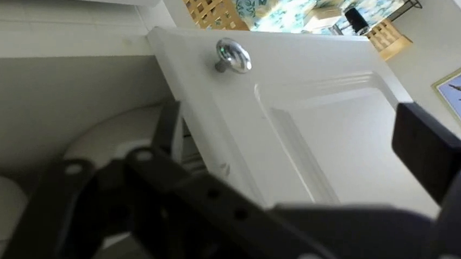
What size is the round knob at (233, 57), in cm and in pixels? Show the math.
Physical size ≈ 2.3 cm
Endpoints: (233, 71), (234, 41)
Size in the image = sqrt((234 - 233)^2 + (71 - 41)^2) = 30 px
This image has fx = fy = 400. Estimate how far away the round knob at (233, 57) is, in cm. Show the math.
Distance from the camera = focal length * physical size / size in the image = 400 * 2.3 / 30 = 30.7 cm
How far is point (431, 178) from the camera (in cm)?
13.3
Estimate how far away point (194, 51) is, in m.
0.29
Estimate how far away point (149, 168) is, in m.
0.11
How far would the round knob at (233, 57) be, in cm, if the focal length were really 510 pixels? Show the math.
Distance from the camera = focal length * physical size / size in the image = 510 * 2.3 / 30 = 39.1 cm
